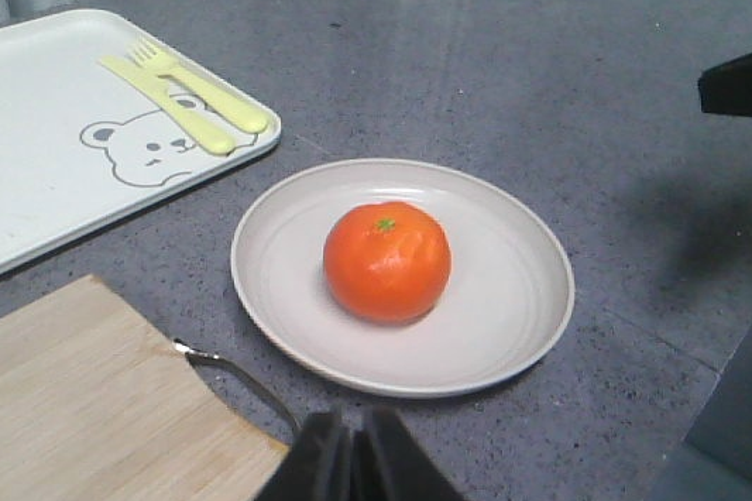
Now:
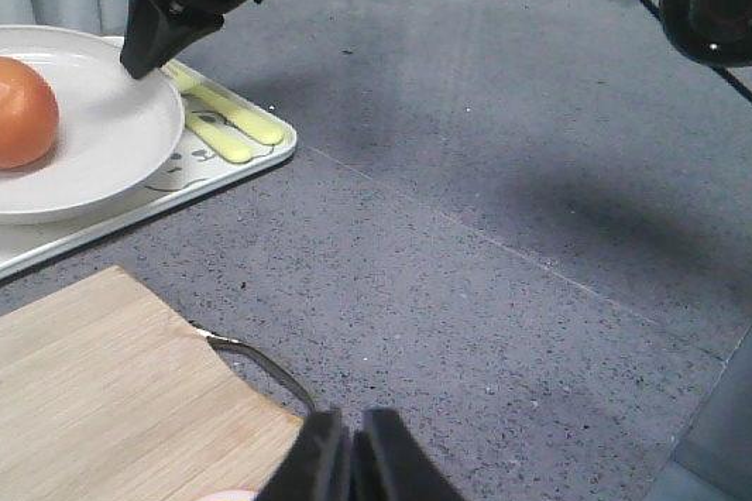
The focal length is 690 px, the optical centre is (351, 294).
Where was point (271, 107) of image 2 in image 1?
[254, 90]
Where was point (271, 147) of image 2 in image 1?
[254, 136]
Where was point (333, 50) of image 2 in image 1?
[321, 22]
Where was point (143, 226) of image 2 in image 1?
[120, 226]
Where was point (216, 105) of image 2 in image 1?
[195, 87]
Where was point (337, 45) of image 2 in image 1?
[325, 17]
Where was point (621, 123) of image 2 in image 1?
[619, 106]
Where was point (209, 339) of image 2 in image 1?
[188, 355]
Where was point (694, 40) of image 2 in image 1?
moved
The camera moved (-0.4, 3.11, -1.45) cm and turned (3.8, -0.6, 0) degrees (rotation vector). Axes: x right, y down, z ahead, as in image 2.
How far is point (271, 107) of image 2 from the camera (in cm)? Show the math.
Same point in image 1: (254, 90)
Lens distortion: small
Without the rotation = (254, 90) rotated by (-3.8, 0.6, 0) degrees = (263, 139)
Disparity in y = 139 - 107 = 32 px
Pixels from centre = 139 - 294 = -155 px
Depth = (focal length * move down - pixels from centre * move ahead) / disparity = (690 * 3.11 - (-155) * (-1.45)) / 32 = (2145.9 - 224.75) / 32 = 1921.15 / 32 = 60.0 cm
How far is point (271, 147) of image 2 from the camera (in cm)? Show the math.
Same point in image 1: (254, 136)
Lens distortion: small
Without the rotation = (254, 136) rotated by (-3.8, 0.6, 0) degrees = (263, 184)
Disparity in y = 184 - 147 = 37 px
Pixels from centre = 184 - 294 = -110 px
Depth = (focal length * move down - pixels from centre * move ahead) / disparity = (690 * 3.11 - (-110) * (-1.45)) / 37 = (2145.9 - 159.5) / 37 = 1986.4 / 37 = 53.7 cm
